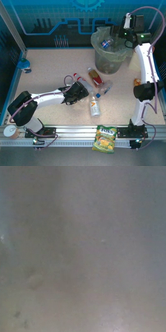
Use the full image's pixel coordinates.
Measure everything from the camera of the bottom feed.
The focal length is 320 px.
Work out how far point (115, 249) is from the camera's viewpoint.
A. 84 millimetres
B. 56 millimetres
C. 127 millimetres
C

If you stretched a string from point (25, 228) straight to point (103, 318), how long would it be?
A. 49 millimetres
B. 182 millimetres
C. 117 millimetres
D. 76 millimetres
A

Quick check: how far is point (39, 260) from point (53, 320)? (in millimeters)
24 millimetres

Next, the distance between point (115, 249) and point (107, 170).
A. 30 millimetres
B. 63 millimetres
A

